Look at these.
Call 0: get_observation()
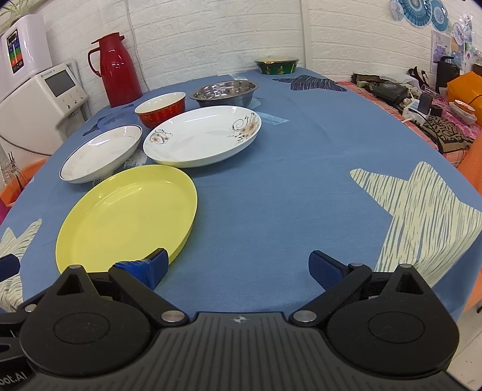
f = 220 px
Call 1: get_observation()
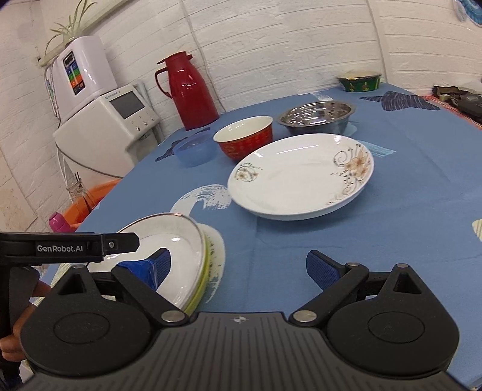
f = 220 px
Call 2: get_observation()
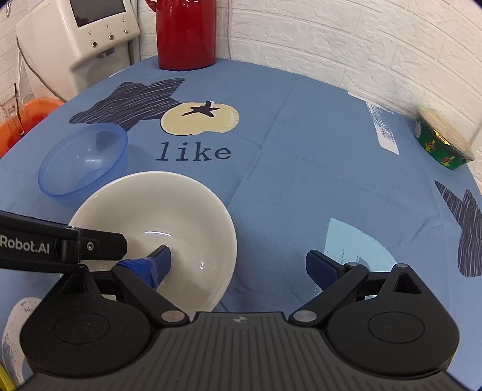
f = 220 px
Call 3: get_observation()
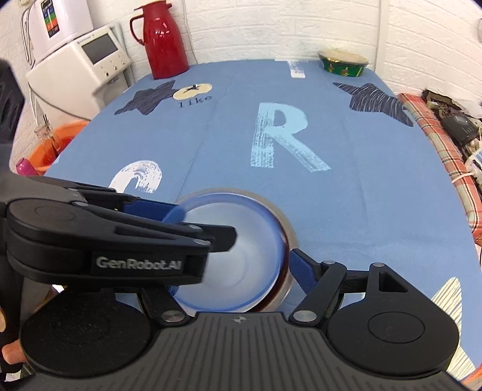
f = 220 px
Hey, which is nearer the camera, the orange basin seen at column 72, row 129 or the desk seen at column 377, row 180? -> The desk.
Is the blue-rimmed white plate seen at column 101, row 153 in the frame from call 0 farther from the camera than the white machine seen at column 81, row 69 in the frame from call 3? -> No.
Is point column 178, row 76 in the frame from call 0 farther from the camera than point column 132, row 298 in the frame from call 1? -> Yes.
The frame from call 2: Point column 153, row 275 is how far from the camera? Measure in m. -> 0.099 m.
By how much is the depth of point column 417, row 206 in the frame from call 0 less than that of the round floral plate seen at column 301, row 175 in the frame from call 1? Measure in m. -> 0.099 m.
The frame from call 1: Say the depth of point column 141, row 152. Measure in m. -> 0.834 m.
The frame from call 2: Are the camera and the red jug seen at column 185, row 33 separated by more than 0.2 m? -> Yes.
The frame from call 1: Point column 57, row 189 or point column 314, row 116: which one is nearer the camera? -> Point column 314, row 116.
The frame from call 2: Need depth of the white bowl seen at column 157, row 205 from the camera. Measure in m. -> 0.151 m.
